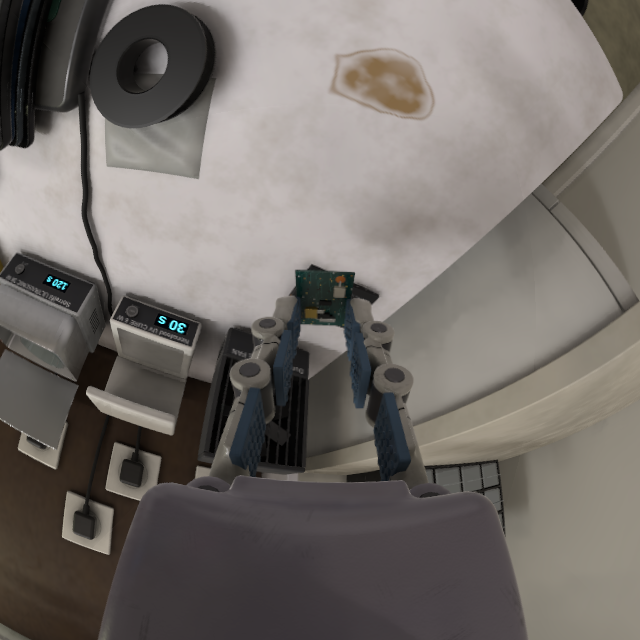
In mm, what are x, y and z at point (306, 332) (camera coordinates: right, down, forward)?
(-17, 15, 337)

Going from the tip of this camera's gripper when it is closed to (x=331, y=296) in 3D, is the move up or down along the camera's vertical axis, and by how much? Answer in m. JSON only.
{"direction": "up", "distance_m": 0.019}

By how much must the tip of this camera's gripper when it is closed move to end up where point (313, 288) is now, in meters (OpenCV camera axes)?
(-0.005, -0.023, 0.004)

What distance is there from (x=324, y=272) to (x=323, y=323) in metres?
0.043

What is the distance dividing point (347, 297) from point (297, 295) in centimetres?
2.7

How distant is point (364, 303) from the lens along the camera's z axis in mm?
143

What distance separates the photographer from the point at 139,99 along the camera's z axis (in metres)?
0.100

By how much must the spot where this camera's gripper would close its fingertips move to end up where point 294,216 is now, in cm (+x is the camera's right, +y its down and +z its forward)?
(-2.2, -8.9, 6.8)

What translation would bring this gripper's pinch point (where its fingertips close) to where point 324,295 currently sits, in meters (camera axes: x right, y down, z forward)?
(0.001, -0.020, 0.008)

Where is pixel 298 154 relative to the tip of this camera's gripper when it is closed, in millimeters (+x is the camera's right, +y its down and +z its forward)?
(-16, -121, 26)

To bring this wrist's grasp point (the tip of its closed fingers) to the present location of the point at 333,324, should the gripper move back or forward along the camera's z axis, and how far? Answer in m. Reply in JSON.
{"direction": "forward", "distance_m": 0.030}

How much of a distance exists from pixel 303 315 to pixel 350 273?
1.70 inches

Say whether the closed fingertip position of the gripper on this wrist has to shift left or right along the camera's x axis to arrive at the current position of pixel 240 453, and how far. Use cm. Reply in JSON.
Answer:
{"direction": "left", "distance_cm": 2.3}

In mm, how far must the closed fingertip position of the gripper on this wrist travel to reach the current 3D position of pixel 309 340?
213

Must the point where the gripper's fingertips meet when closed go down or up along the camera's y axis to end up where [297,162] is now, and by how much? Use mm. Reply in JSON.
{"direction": "up", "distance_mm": 117}

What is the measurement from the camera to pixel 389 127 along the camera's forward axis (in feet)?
0.481

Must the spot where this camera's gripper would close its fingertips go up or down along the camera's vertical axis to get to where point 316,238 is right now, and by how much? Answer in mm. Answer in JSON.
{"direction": "up", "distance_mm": 75}

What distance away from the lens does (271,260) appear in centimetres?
24.6

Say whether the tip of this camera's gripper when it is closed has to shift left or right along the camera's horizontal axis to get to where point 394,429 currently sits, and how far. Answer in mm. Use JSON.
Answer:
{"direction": "right", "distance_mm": 21}

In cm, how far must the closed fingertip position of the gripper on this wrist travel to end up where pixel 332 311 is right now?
2.3
